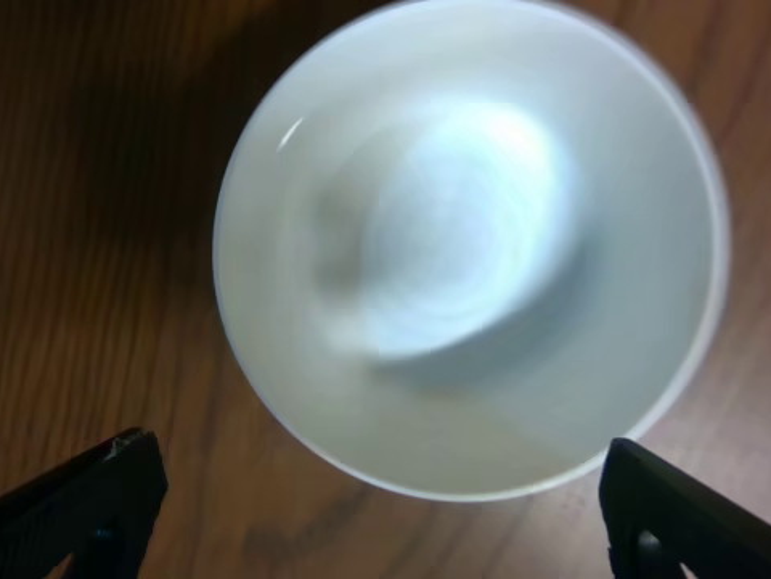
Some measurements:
lateral offset of the white bowl at [473, 219] from the gripper fingers, in metres? No need to be exact. -> right 0.03 m
what's the forward distance to the white bowl at [473, 219] from the fingertips along the gripper's pointing direction
Answer in metres. No need to be exact. -> 0.09 m
